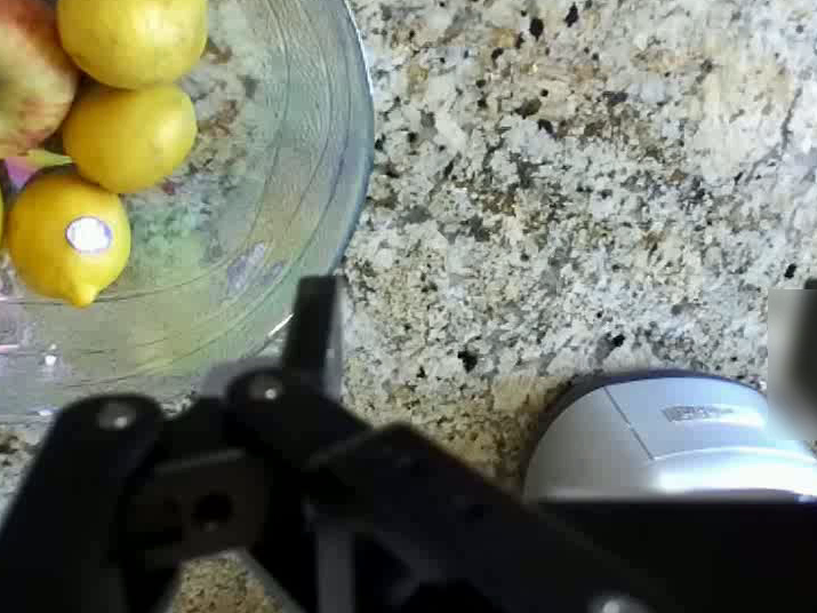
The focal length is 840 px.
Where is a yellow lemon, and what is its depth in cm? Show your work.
Pixel: (67, 235)
Opposite edges: (12, 208), (123, 269)
Size in pixels = √((123 − 12)² + (269 − 208)²) = 127 px
Physical size ≈ 5.9 cm
Distance = focal length × physical size / size in pixels = 840 × 5.9 / 127 = 39.0 cm
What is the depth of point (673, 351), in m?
0.629
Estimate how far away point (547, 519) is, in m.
0.082
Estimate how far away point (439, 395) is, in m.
0.597
